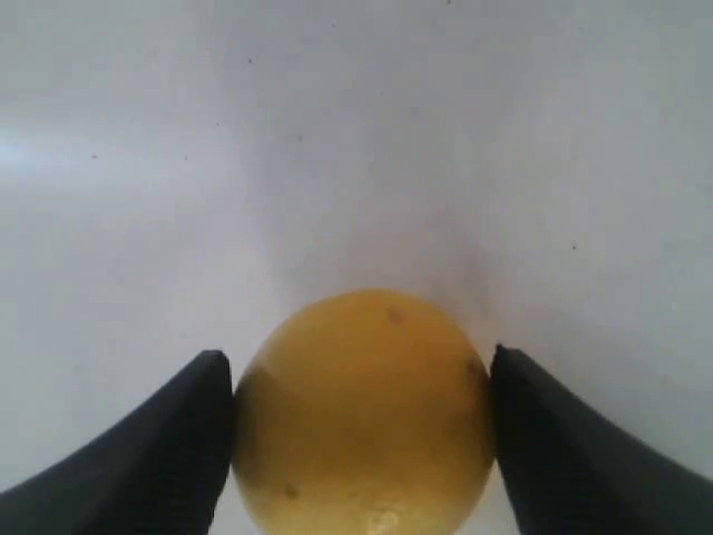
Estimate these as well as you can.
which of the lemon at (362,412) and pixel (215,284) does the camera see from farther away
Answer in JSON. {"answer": "pixel (215,284)"}
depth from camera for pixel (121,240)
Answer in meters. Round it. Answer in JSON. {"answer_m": 0.20}
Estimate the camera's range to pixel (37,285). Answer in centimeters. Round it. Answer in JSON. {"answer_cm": 23}
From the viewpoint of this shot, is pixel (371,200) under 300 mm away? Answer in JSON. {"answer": true}
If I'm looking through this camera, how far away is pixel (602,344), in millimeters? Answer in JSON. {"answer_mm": 125}
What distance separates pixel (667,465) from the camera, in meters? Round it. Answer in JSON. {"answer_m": 0.07}
